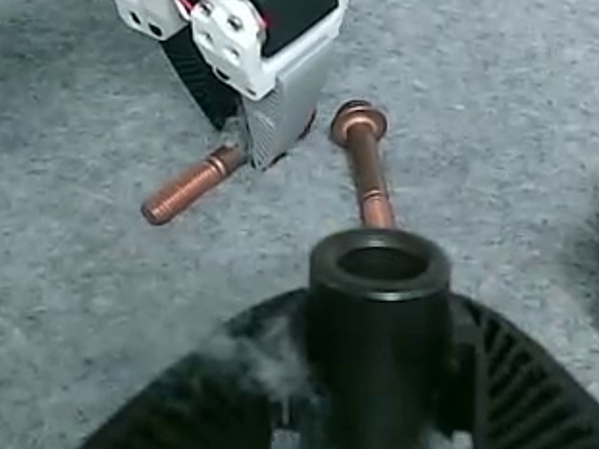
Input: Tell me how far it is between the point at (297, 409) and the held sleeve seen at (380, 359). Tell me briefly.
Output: Just about 0.012 m.
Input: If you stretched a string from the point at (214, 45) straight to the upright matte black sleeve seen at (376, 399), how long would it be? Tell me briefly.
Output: Best guess: 0.157 m.
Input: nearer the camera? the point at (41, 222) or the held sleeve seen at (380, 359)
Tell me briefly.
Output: Should be the held sleeve seen at (380, 359).
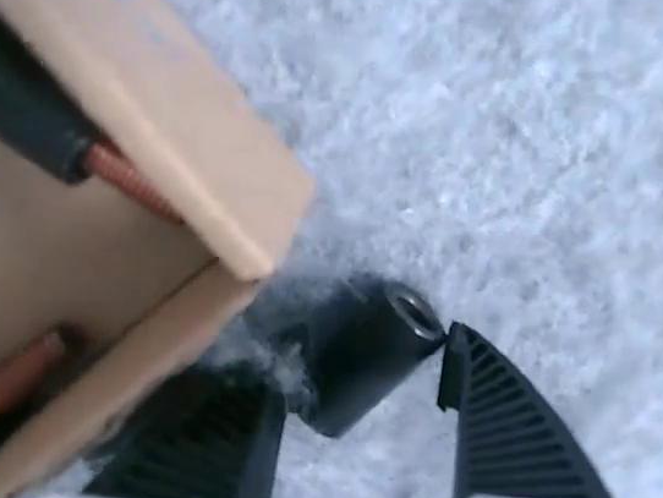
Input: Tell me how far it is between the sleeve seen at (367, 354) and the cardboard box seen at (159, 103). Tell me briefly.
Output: Just about 0.068 m.
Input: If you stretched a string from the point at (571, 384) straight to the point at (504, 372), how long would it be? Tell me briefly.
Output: Best guess: 0.031 m.
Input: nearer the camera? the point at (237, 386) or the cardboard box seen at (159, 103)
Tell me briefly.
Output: Should be the cardboard box seen at (159, 103).
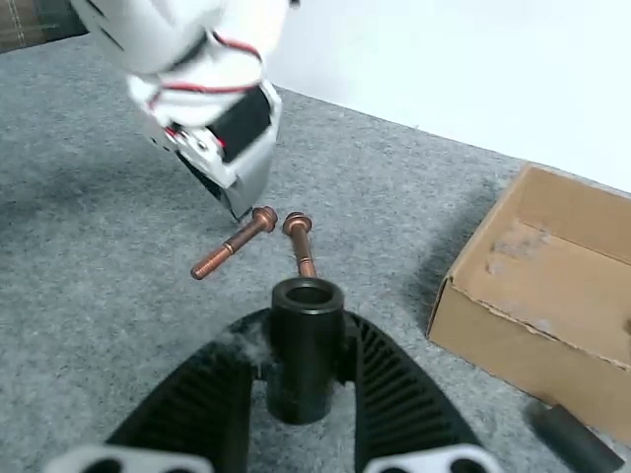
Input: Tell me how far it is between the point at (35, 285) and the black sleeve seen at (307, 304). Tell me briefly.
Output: Just about 0.237 m.
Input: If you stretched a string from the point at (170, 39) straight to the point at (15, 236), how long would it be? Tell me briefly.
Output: Best guess: 0.216 m.
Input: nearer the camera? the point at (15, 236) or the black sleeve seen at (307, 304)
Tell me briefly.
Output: Should be the black sleeve seen at (307, 304).
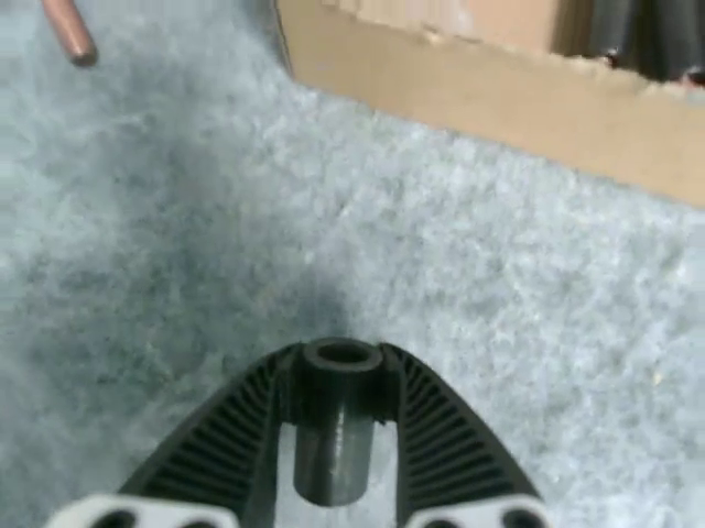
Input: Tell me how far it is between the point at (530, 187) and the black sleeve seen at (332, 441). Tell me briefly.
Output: Just about 0.106 m.
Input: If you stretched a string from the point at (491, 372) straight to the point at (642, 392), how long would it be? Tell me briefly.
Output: Best guess: 0.045 m.
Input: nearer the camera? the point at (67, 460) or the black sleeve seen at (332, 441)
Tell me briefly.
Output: Should be the black sleeve seen at (332, 441).
